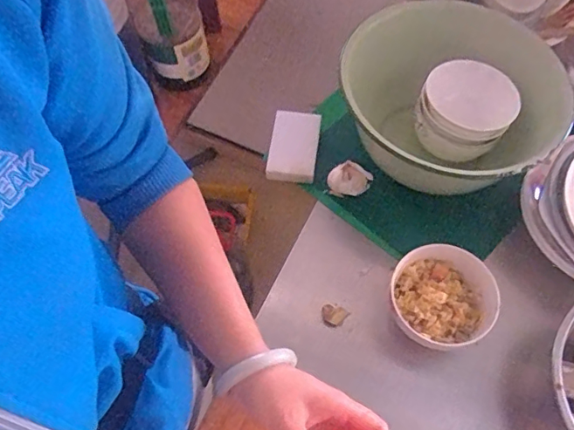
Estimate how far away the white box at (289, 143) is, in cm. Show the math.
Endpoints: (297, 111), (287, 182)
True size ~ 9.2 cm
Apparent size = sqrt((297 - 287)**2 + (182 - 111)**2) = 72 px
Focal length ~ 500 px
Depth = focal length * true size / apparent size = 500 * 9.2 / 72 = 63.9 cm
